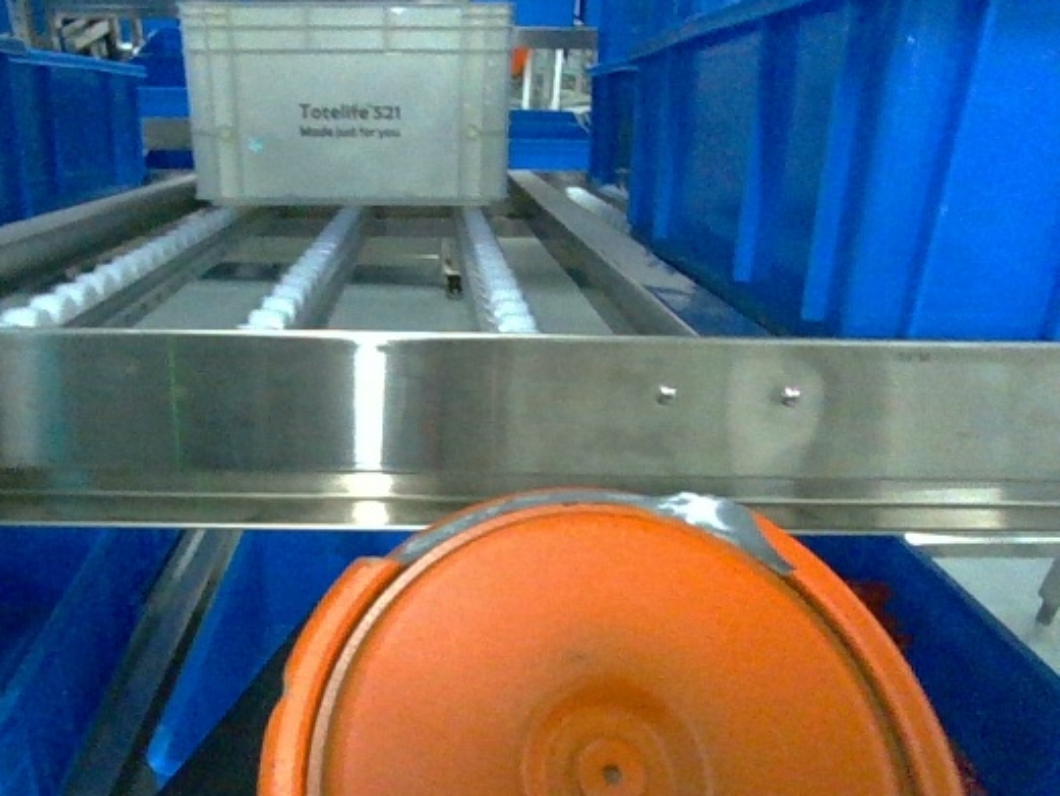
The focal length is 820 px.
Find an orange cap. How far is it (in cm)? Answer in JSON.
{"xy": [611, 719], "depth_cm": 6.5}
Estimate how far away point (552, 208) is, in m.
0.796
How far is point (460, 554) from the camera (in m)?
0.067
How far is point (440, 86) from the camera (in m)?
0.933
